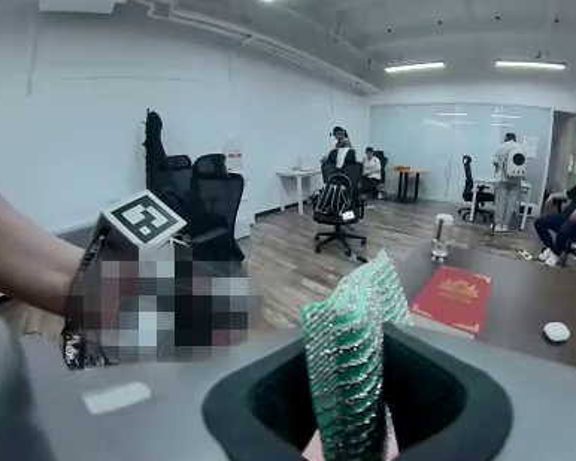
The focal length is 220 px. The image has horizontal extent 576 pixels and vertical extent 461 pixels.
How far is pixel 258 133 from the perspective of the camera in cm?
352.2

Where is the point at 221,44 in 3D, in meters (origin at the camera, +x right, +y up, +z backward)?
(-1.127, 2.601, -2.768)

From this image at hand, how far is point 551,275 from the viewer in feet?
1.43

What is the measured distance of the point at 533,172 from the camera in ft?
8.30

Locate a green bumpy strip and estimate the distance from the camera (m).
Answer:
(346,412), 0.074 m

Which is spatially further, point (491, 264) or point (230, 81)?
point (230, 81)

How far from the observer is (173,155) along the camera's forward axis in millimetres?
2607

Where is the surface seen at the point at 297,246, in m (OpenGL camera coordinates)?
(0.110, -0.194, -2.707)

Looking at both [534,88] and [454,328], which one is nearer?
[454,328]

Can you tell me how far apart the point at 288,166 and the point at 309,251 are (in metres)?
2.03

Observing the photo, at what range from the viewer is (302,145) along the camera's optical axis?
13.420ft

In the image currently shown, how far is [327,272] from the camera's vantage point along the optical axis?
211.4 centimetres

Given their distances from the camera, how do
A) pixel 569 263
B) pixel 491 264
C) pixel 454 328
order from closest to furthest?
pixel 454 328 < pixel 491 264 < pixel 569 263

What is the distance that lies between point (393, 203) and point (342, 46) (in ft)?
11.13

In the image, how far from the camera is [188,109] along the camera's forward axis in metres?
2.82

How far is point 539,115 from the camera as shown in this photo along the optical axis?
2.17 m

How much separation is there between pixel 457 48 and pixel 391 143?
8.334ft

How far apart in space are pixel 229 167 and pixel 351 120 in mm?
3101
